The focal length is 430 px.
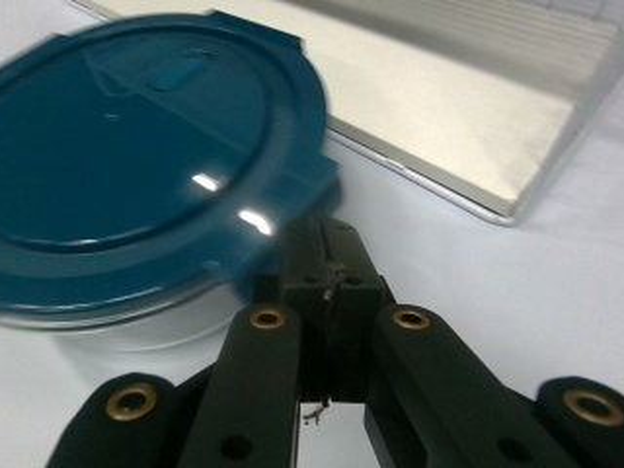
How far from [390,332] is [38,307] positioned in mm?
73

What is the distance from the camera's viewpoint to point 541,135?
20.7 cm

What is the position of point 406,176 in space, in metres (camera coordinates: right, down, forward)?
(0.046, -0.028, 0.213)

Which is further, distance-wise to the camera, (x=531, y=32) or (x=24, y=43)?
(x=24, y=43)

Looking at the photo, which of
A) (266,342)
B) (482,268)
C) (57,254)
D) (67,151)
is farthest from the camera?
(482,268)

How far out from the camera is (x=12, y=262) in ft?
0.306

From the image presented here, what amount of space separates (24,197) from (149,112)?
0.159 feet

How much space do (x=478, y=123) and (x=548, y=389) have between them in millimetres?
176

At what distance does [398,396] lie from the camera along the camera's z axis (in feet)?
0.209

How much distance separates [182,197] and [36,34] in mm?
319

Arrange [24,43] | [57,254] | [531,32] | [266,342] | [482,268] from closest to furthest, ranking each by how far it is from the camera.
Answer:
[266,342] < [57,254] < [482,268] < [531,32] < [24,43]

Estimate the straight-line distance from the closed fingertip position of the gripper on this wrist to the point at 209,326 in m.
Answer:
0.069

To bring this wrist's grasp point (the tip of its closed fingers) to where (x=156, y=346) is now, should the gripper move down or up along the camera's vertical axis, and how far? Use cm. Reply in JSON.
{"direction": "down", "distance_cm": 3.8}

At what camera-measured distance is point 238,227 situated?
0.098 meters

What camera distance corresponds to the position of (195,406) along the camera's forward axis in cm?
6.1

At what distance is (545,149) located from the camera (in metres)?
0.202

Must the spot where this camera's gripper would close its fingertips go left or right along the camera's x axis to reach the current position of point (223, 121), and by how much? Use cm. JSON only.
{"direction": "left", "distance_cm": 2.6}

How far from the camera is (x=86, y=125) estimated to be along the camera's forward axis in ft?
0.447

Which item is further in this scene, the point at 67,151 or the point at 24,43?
the point at 24,43

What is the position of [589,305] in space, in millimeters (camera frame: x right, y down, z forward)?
(106, 27, 172)

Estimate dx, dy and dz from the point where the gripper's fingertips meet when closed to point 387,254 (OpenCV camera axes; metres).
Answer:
(0.034, 0.002, 0.075)

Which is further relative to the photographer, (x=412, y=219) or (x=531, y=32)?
(x=531, y=32)

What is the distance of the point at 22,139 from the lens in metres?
0.134

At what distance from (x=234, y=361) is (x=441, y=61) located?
0.233m

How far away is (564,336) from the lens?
0.542ft

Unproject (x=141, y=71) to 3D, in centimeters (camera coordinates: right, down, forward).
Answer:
(-6.6, -6.3, 15.8)

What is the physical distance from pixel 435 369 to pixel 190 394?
0.035 metres
